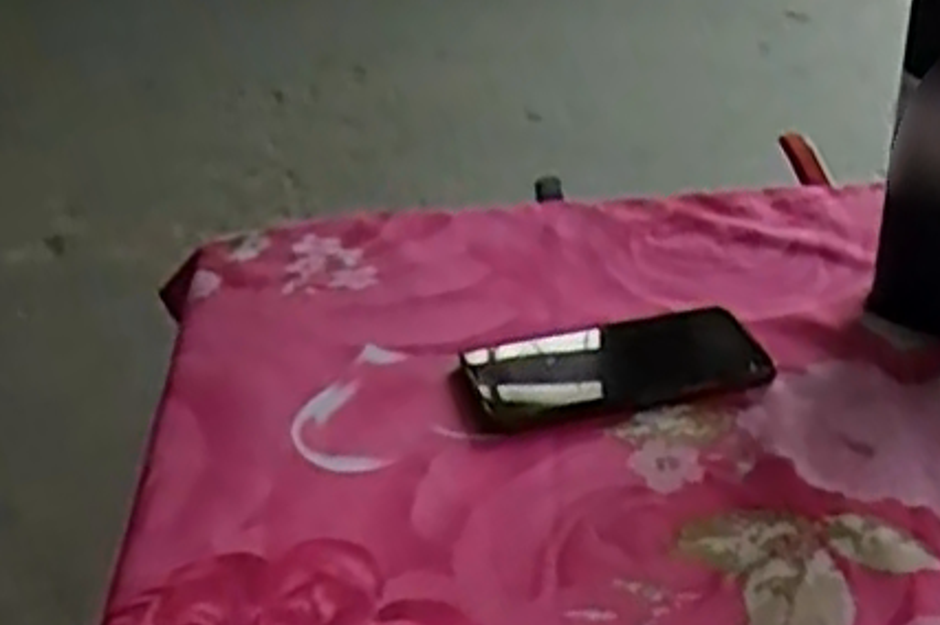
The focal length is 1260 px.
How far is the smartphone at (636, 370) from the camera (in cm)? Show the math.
Opposite edges: (470, 393), (759, 342)
True size across the line of sight ≈ 16.3 cm
Size in pixels = sqrt((759 - 470)^2 + (393 - 342)^2) = 293 px
Depth = focal length * true size / size in pixels = 1260 * 16.3 / 293 = 70.1 cm
